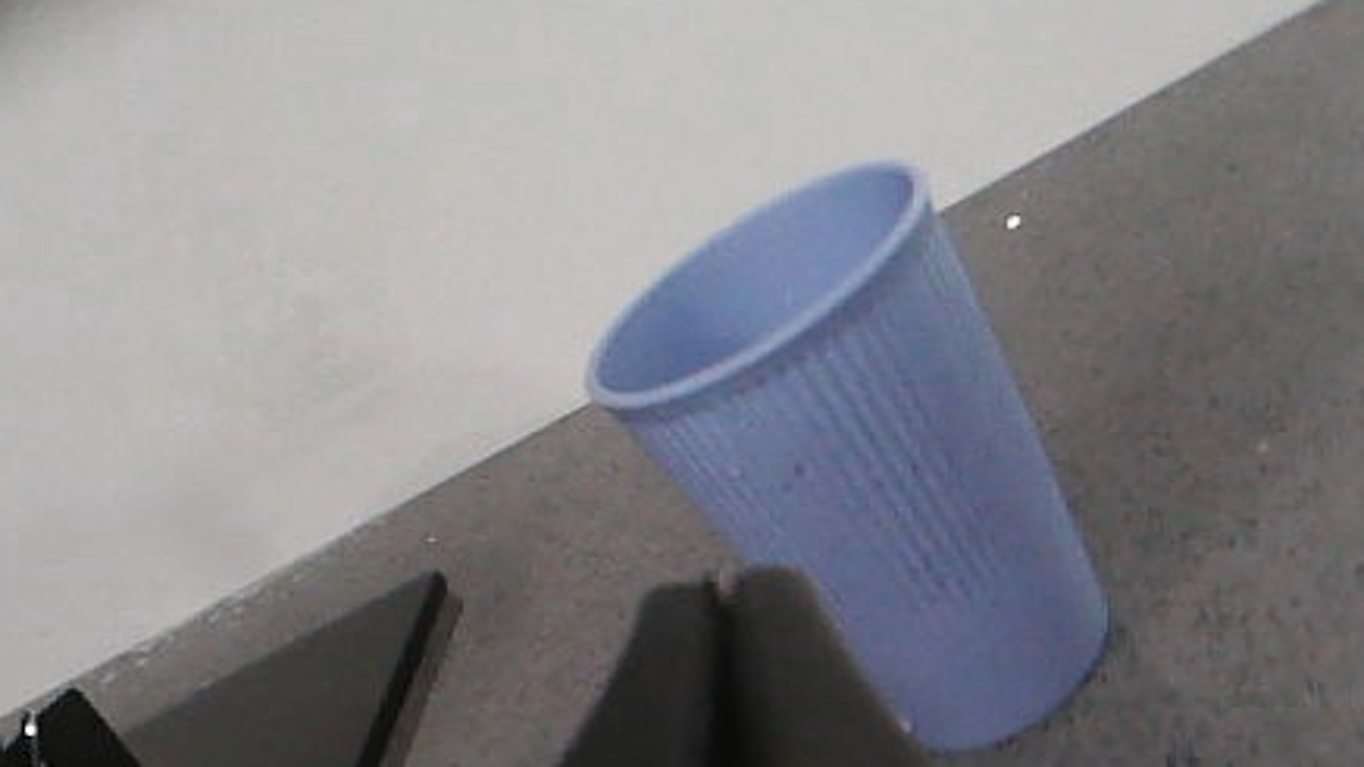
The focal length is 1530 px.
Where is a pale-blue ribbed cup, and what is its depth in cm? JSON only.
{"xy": [814, 377], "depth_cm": 27.8}
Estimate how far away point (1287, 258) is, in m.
0.422
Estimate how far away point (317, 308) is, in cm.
62.9
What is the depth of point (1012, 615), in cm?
30.5
